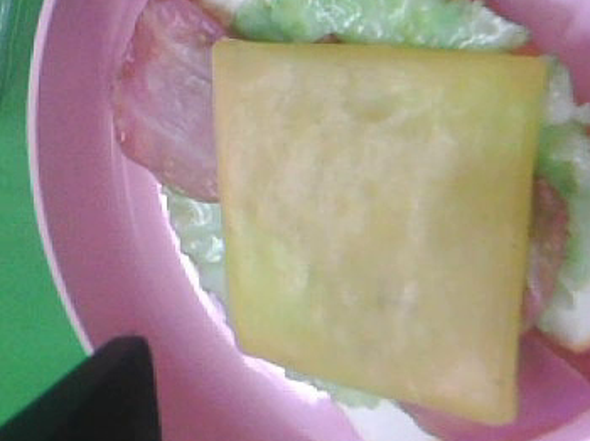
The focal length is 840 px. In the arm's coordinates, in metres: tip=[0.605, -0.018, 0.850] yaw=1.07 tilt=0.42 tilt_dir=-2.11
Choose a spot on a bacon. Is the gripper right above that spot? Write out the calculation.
Bacon: at (164, 130)
Where the gripper would land: (521, 204)
Offset right in the image ~ -0.099 m
Offset up in the image ~ 0.003 m
Image right, in the arm's axes = (cos(yaw), sin(yaw)) = (cos(1.07), sin(1.07)) = (0.480, 0.877)
Image up, in the arm's axes = (-sin(yaw), cos(yaw)) = (-0.877, 0.480)
Move = offset right * image right + offset up * image up = -0.099 * (0.480, 0.877) + 0.003 * (-0.877, 0.480) = (-0.050, -0.085) m
New position = tip + move = (0.605, -0.018) + (-0.050, -0.085) = (0.555, -0.103) m
Distance to move = sqrt((-0.050)**2 + (-0.085)**2) = 0.099 m
Lined up (within 0.02 m)? 0.099 >= 0.02, so no
